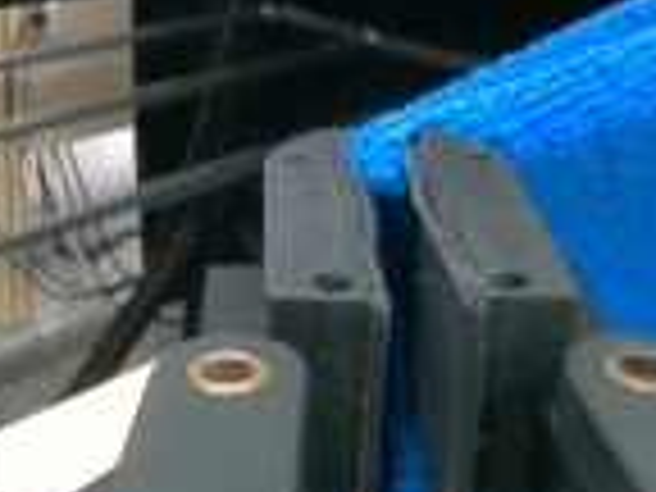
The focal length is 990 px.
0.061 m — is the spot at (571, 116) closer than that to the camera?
No.

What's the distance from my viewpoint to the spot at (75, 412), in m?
0.6

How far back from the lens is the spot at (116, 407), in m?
0.6

